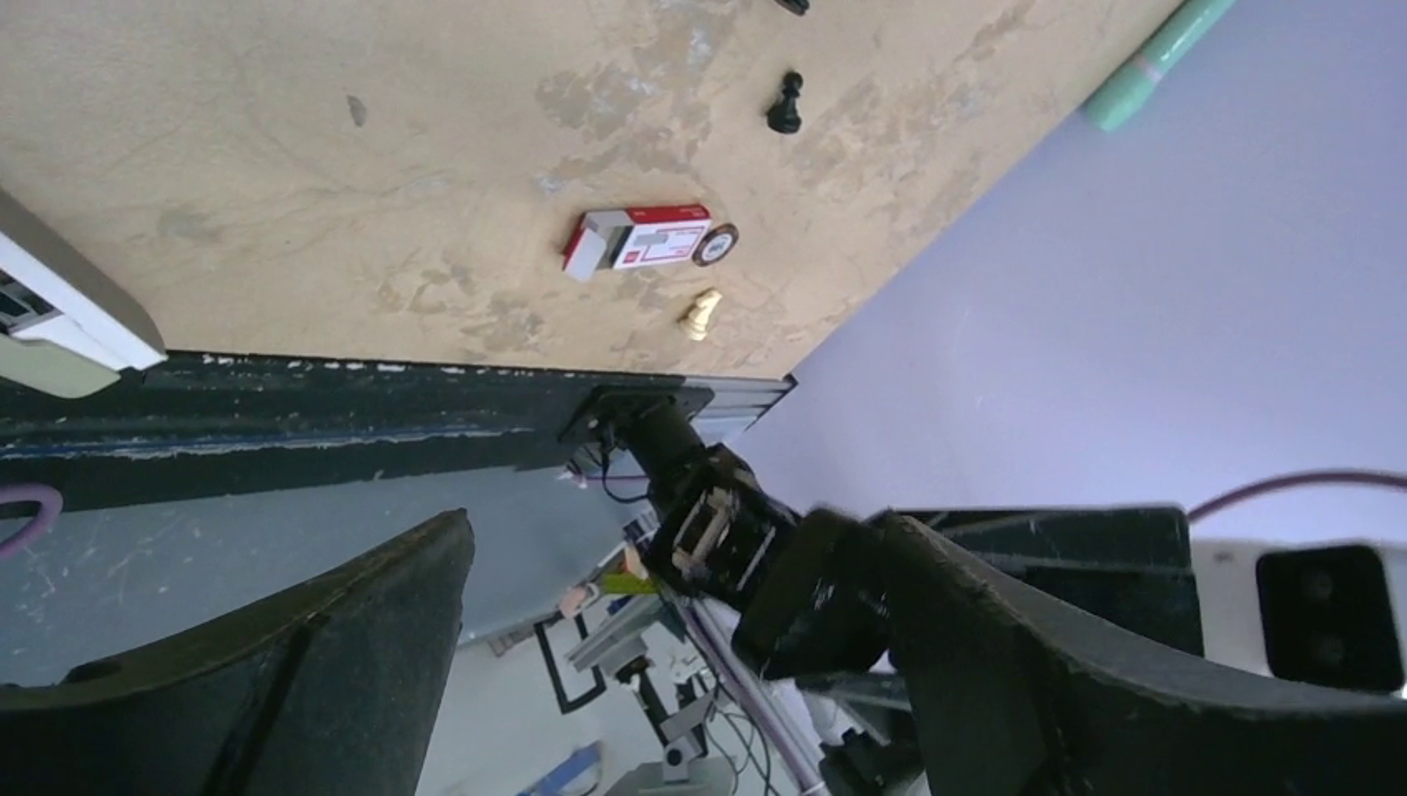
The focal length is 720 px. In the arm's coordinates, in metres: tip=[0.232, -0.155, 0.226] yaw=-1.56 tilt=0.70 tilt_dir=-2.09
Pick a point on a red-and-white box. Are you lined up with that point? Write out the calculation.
Red-and-white box: at (637, 236)
Where the gripper would land if lowered vertically: above the image
Error right in the image ≈ 0.104 m
Error up in the image ≈ -0.214 m
Image right, in the arm's axes = (cos(yaw), sin(yaw)) = (cos(-1.56), sin(-1.56)) = (0.011, -1.000)
Image up, in the arm's axes = (-sin(yaw), cos(yaw)) = (1.000, 0.011)
Move = error right × image right + error up × image up = 0.104 × (0.011, -1.000) + (-0.214) × (1.000, 0.011) = (-0.213, -0.106) m
Goal = tip + move = (0.232, -0.155) + (-0.213, -0.106) = (0.019, -0.261) m
Length of the move = √((-0.213)² + (-0.106)²) = 0.238 m
Lined up (within 0.02 m)? 0.238 ≥ 0.02, so no
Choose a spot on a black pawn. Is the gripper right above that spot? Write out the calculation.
Black pawn: at (783, 120)
Where the gripper would land if lowered vertically: above the image
Error right in the image ≈ 0.209 m
Error up in the image ≈ -0.180 m
Image right, in the arm's axes = (cos(yaw), sin(yaw)) = (cos(-1.56), sin(-1.56)) = (0.011, -1.000)
Image up, in the arm's axes = (-sin(yaw), cos(yaw)) = (1.000, 0.011)
Move = error right × image right + error up × image up = 0.209 × (0.011, -1.000) + (-0.180) × (1.000, 0.011) = (-0.178, -0.211) m
Goal = tip + move = (0.232, -0.155) + (-0.178, -0.211) = (0.054, -0.366) m
Length of the move = √((-0.178)² + (-0.211)²) = 0.276 m
Lined up (within 0.02 m)? 0.276 ≥ 0.02, so no
